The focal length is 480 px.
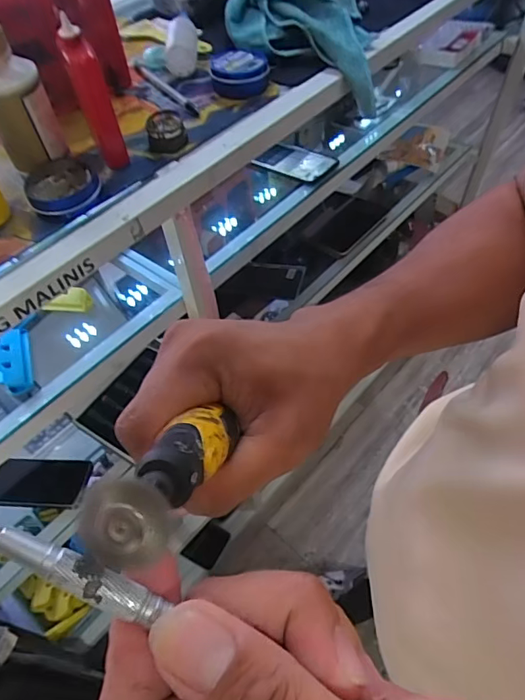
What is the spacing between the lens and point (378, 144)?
32.25 inches

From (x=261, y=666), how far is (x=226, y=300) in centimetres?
84.8

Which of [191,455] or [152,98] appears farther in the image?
[152,98]

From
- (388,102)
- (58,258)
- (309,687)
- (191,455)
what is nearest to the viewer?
(309,687)

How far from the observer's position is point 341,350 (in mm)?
251

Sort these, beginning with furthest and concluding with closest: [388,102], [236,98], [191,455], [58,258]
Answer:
[388,102] > [236,98] > [58,258] > [191,455]

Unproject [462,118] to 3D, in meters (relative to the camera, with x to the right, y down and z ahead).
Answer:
(0.896, -1.036, 2.144)

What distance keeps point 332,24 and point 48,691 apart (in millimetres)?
895

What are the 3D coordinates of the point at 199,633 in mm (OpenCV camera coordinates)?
(-15, 70, 120)

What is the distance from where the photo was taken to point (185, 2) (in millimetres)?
585

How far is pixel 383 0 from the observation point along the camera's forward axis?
632 mm

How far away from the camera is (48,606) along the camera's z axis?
0.873 meters

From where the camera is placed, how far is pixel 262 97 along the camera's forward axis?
0.513m

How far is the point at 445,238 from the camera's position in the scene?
0.340 meters

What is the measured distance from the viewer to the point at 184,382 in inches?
7.89

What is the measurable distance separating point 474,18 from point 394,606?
1.125 m

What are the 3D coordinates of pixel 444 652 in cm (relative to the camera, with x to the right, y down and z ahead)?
(9.1, 15.1, 24.2)

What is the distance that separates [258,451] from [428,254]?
19.7 cm

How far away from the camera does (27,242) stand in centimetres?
40.2

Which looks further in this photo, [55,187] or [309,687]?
[55,187]

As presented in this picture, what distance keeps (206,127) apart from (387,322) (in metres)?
0.330

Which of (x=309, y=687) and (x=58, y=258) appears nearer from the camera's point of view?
(x=309, y=687)

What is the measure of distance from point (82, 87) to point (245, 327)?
0.302 m
